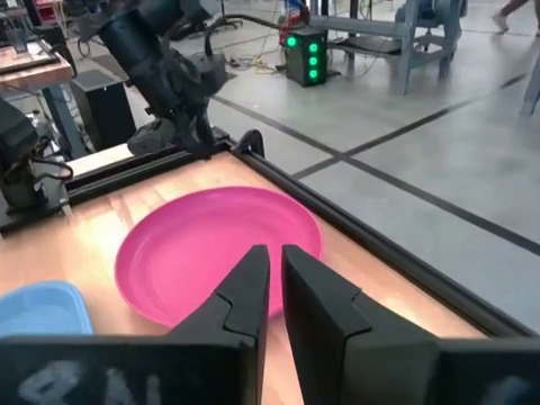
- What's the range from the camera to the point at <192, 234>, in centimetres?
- 50.7 centimeters
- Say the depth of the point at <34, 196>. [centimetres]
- 56.1 centimeters
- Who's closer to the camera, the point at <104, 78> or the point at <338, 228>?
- the point at <338, 228>
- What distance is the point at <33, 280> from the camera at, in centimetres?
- 45.1 centimeters
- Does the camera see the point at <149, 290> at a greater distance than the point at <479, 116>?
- no
